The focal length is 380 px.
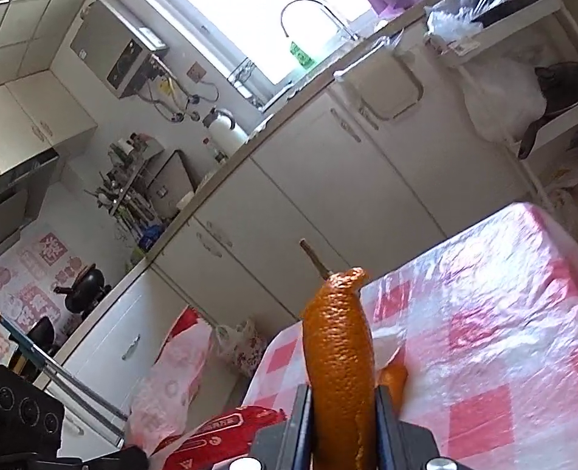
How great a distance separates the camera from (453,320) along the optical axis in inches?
13.78

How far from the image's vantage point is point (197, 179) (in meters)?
1.993

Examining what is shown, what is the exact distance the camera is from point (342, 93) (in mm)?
1119

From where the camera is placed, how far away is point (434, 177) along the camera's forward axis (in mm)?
1140

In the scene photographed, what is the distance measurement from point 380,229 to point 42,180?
1694mm

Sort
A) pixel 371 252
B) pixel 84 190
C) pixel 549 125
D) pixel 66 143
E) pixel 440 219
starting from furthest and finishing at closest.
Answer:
pixel 84 190, pixel 66 143, pixel 371 252, pixel 440 219, pixel 549 125

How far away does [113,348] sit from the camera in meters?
1.323

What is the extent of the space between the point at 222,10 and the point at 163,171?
93.7 cm

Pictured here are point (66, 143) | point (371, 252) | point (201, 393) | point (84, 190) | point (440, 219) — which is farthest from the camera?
point (84, 190)

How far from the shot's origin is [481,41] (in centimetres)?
69.3

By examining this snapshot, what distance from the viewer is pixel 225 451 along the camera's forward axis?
0.634ft

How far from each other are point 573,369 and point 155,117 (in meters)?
2.115

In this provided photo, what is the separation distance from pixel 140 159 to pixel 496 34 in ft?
5.928

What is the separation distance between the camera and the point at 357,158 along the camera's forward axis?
120.8cm

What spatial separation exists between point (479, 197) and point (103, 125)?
2.059 meters

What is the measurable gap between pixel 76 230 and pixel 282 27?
160.9cm

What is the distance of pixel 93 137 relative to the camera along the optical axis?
2.093 meters

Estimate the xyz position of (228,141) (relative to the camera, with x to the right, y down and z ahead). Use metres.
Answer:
(-0.295, -0.451, 1.743)

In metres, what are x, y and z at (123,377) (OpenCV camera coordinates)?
(-0.662, 0.516, 1.281)

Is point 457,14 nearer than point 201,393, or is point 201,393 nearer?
point 457,14

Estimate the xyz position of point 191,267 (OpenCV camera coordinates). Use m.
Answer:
(-0.434, 0.131, 1.630)

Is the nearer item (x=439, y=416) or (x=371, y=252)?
(x=439, y=416)

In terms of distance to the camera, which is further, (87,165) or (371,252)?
(87,165)
